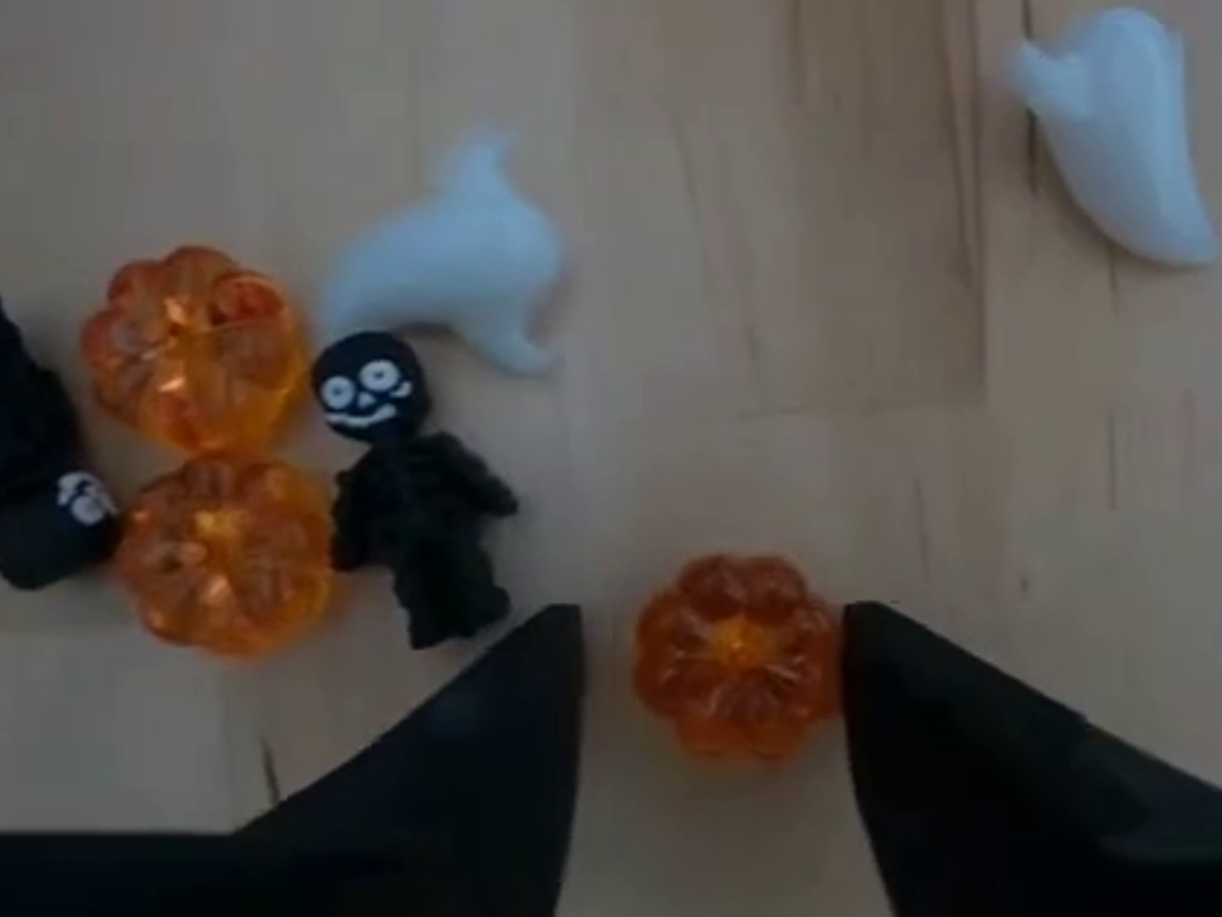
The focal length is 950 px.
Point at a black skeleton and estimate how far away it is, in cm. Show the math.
Pixel: (419, 488)
Opposite edges: (335, 538), (466, 446)
Size in the image = sqrt((466 - 335)^2 + (538 - 446)^2) = 160 px
Physical size: about 1.7 cm
Depth = focal length * physical size / size in the image = 950 * 1.7 / 160 = 10.1 cm
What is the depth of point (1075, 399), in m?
0.111
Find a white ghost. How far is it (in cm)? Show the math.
Pixel: (445, 253)
Opposite edges: (370, 231), (562, 264)
Size in the image = sqrt((562 - 370)^2 + (264 - 231)^2) = 195 px
Physical size: about 2.2 cm
Depth = focal length * physical size / size in the image = 950 * 2.2 / 195 = 10.7 cm
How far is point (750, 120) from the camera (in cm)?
11.4
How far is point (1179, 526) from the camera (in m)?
0.110
